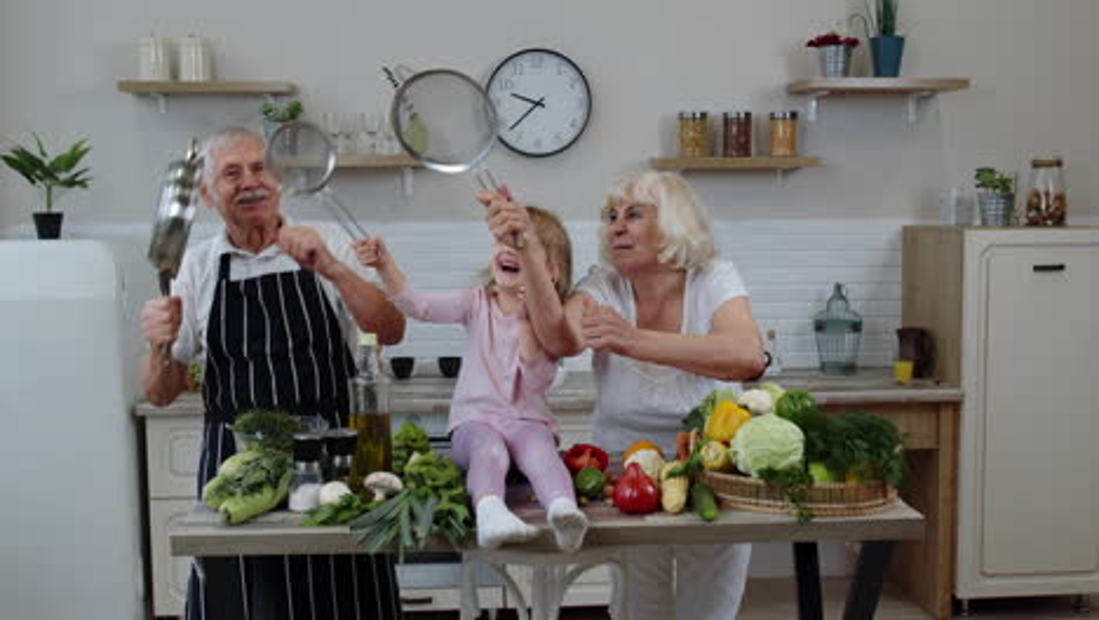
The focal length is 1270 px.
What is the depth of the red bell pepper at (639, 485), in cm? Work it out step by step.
Opposite edges: (633, 462), (633, 515)
Actual span: about 9.4 cm
Apparent span = 515 - 462 = 53 px
Depth = focal length * actual span / apparent span = 1270 * 9.4 / 53 = 225.2 cm
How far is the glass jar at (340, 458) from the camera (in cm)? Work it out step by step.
Opposite edges: (342, 428), (342, 481)
Actual span: about 9.7 cm
Apparent span = 481 - 428 = 53 px
Depth = focal length * actual span / apparent span = 1270 * 9.7 / 53 = 232.4 cm
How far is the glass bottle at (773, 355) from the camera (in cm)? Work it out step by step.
Opposite edges: (773, 328), (774, 375)
Actual span: about 18.8 cm
Apparent span = sqrt((774 - 773)^2 + (375 - 328)^2) = 47 px
Depth = focal length * actual span / apparent span = 1270 * 18.8 / 47 = 508.0 cm
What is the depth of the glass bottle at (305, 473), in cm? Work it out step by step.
Opposite edges: (310, 433), (303, 513)
Actual span: about 14.3 cm
Apparent span = sqrt((310 - 303)^2 + (513 - 433)^2) = 80 px
Depth = focal length * actual span / apparent span = 1270 * 14.3 / 80 = 227.0 cm
